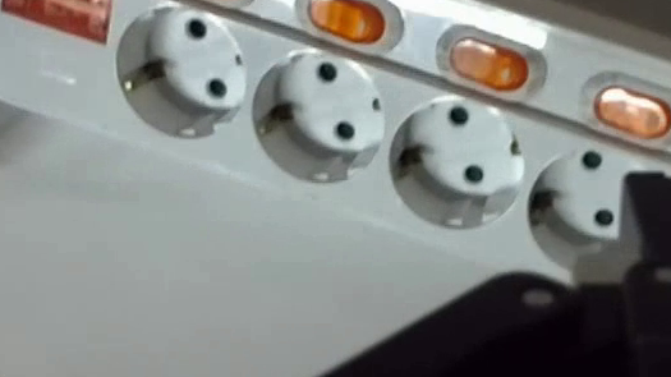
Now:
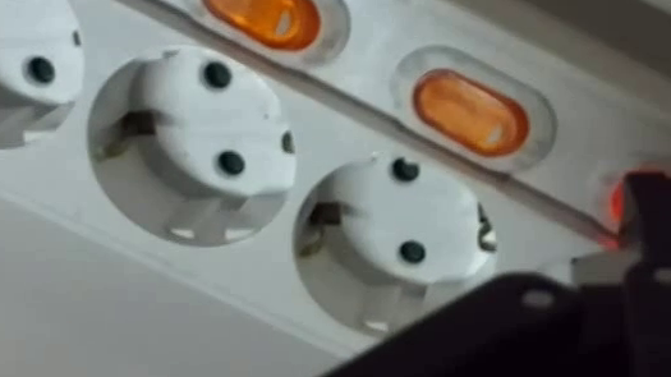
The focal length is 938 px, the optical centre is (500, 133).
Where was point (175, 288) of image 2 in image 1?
hidden
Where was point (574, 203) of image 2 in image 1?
out of view
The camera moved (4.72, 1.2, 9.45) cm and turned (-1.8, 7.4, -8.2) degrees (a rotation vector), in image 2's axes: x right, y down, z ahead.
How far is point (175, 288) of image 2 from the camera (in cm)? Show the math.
Match in image 1: hidden, so can't triangulate
Depth ≈ 23.3 cm
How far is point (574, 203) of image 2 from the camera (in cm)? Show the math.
Match in image 1: out of view, so can't triangulate
Depth ≈ 17.8 cm
